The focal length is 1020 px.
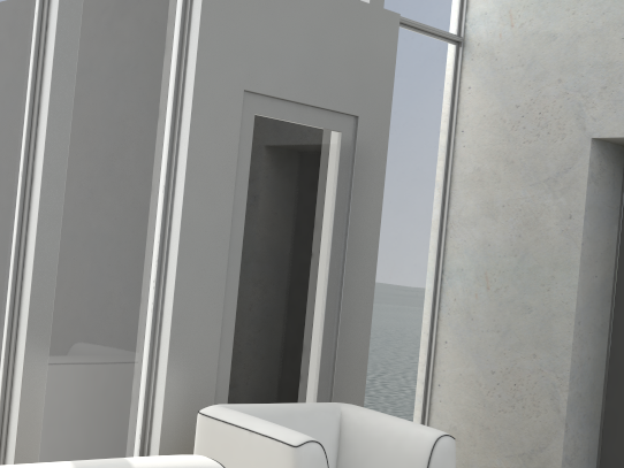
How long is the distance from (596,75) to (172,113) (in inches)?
90.3

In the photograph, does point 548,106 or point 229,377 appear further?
point 548,106

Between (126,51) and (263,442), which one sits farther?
(126,51)

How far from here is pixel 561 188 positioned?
5.56 metres

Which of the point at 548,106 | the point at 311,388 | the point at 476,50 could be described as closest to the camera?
the point at 311,388

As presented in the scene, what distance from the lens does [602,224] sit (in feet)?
18.3

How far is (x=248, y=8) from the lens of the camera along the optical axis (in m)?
4.84

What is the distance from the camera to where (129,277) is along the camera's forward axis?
15.0ft

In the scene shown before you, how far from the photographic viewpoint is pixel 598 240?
5560 millimetres

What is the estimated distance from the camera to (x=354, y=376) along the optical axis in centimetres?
548

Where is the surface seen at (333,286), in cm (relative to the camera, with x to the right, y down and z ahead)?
(11, 28, 537)

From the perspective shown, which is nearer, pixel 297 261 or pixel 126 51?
pixel 126 51

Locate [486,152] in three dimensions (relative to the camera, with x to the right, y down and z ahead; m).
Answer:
(1.00, -0.47, 5.93)

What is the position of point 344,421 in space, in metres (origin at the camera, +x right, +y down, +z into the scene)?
(0.14, 0.80, 4.36)

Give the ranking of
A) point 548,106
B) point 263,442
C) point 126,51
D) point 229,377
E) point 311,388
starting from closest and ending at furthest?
point 263,442
point 126,51
point 229,377
point 311,388
point 548,106

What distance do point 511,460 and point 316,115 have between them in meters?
2.17

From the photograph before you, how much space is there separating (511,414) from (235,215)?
198 cm

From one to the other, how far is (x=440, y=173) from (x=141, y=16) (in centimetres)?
224

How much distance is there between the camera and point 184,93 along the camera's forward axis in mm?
4685

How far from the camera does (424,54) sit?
5923 mm

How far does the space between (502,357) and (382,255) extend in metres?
0.87

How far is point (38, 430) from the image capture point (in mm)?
4171

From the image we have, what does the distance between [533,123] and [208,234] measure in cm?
206
